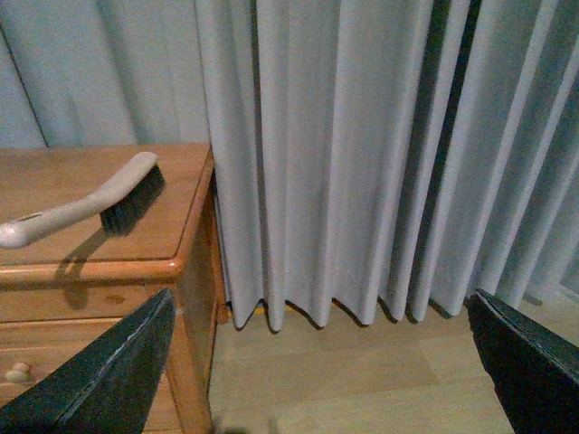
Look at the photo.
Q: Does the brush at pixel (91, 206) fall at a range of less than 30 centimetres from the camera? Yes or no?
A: no
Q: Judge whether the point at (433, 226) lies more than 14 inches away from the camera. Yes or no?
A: yes
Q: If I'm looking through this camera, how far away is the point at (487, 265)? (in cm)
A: Estimated at 91.7 centimetres.
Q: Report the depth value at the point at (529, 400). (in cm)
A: The camera is 7.8 centimetres from the point at (529, 400).
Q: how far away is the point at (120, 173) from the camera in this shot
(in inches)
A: 18.5 inches.
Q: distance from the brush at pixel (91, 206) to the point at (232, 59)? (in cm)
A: My estimate is 39.2 centimetres.
